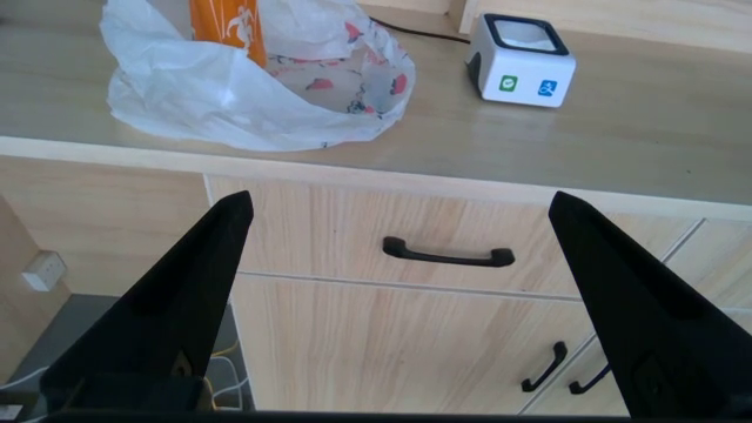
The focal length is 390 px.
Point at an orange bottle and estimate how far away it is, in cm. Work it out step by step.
Location: (226, 21)
Edge pixels: (195, 33), (261, 33)
Size in the image = 261 - 195 = 66 px
Real size ≈ 6.1 cm
Distance from the camera = focal length * real size / size in the image = 390 * 6.1 / 66 = 36.0 cm
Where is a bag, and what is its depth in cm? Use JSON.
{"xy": [309, 107], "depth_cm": 27.3}
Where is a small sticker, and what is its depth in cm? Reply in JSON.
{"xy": [508, 86], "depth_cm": 43.0}
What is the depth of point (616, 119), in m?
0.454
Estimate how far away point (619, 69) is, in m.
0.583
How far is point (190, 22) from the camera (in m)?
0.362
